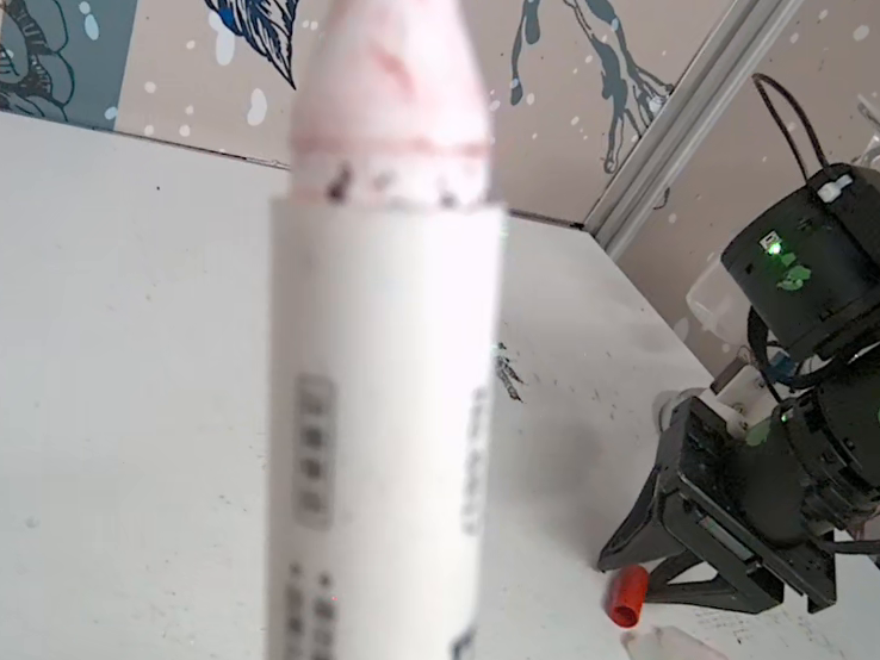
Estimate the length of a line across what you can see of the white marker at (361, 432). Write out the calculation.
True size ≈ 1.4 cm
Opposite edges: (270, 430), (488, 436)
Size in the image = √((488 - 270)² + (436 - 430)²) = 218 px
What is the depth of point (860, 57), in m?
0.713
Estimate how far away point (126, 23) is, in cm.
57.6
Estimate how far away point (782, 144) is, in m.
0.772
